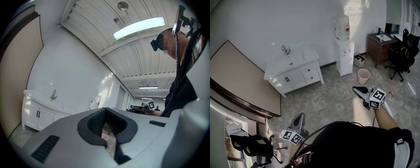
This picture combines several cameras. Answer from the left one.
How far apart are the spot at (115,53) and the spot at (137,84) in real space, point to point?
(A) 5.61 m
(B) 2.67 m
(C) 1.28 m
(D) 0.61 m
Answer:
B
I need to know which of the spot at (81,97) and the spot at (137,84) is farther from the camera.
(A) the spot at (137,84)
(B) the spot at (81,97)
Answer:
A
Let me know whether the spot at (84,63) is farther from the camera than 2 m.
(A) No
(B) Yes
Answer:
A
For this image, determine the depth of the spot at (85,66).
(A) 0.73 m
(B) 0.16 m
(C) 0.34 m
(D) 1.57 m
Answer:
D
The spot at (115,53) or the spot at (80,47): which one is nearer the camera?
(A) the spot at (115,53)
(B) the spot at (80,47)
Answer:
B
